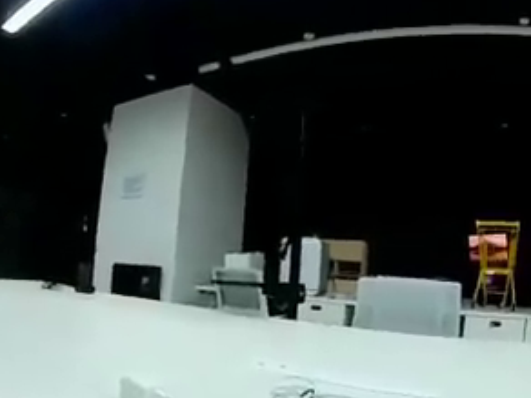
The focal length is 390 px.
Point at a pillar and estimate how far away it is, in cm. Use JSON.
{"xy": [171, 189], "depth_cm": 315.3}
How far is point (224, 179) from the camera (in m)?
3.629
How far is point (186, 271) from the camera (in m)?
3.230
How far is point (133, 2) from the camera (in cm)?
227.9
